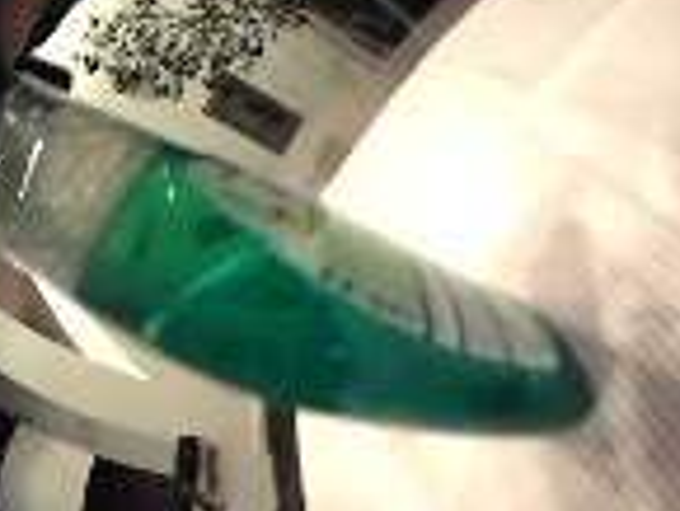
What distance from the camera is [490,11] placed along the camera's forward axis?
438mm

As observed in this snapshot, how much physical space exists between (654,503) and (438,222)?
0.241 metres

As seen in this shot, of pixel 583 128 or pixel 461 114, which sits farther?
pixel 461 114

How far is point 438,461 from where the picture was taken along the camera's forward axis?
0.195 metres

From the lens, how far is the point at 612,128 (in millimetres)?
170

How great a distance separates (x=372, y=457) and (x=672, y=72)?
32.2cm

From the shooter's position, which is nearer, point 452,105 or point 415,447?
point 415,447

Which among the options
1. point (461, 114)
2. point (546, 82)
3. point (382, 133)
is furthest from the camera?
point (382, 133)

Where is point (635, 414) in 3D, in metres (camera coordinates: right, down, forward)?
(0.105, 0.063, 0.105)

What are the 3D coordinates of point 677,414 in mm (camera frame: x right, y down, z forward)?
(114, 60, 90)

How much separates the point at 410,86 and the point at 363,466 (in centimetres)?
49.7

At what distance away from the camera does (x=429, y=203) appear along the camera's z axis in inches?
12.56

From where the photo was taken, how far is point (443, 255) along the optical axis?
0.268 metres

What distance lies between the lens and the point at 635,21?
0.616 ft

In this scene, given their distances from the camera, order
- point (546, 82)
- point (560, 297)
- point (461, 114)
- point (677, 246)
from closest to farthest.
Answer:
point (677, 246) < point (560, 297) < point (546, 82) < point (461, 114)

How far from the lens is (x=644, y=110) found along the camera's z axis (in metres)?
0.152

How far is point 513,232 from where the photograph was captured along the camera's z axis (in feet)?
0.692

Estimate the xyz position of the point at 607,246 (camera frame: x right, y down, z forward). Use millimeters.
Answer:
(121, -5, 146)

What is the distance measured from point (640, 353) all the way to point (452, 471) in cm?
12.1

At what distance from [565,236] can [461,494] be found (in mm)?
150

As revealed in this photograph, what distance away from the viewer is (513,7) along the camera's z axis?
38.3cm

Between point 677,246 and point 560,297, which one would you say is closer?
point 677,246

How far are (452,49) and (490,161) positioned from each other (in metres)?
0.302
